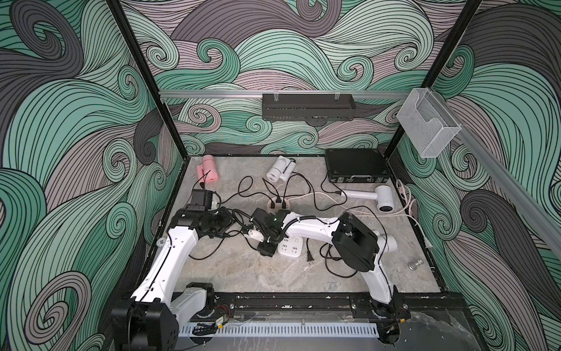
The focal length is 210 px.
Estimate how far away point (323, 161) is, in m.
1.221
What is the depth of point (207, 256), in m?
0.866
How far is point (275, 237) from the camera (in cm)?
67.7
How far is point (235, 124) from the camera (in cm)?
112.0
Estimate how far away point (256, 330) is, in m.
0.709
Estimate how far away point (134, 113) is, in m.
0.852
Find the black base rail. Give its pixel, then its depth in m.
(332, 306), 0.759 m
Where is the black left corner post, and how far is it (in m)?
(164, 108), 1.015 m
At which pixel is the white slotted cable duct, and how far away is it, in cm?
(259, 330), 70.9 cm
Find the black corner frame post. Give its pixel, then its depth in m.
(393, 146), 1.192 m
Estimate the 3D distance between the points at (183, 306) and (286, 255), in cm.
42.5
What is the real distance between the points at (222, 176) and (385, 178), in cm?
84.6
